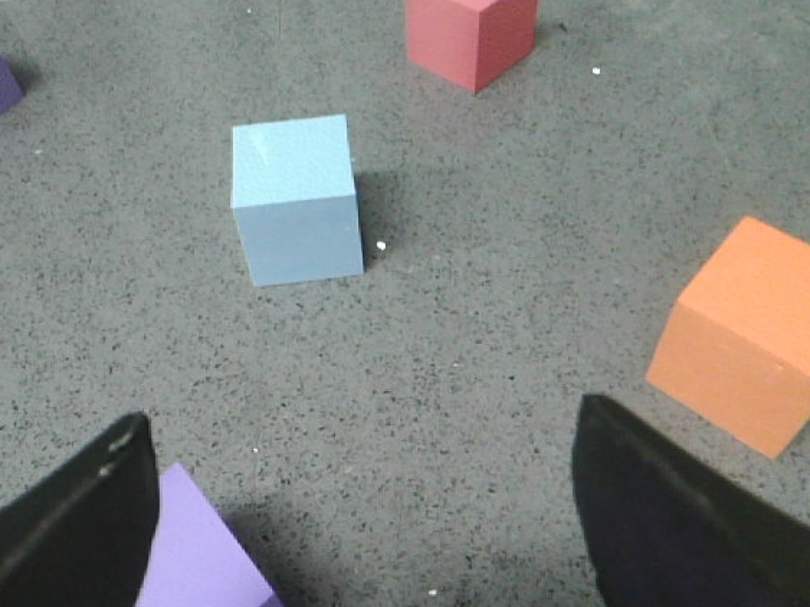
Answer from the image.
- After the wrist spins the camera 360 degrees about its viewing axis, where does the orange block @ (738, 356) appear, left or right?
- Right.
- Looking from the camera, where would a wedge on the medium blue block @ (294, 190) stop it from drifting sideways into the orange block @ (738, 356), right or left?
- Right.
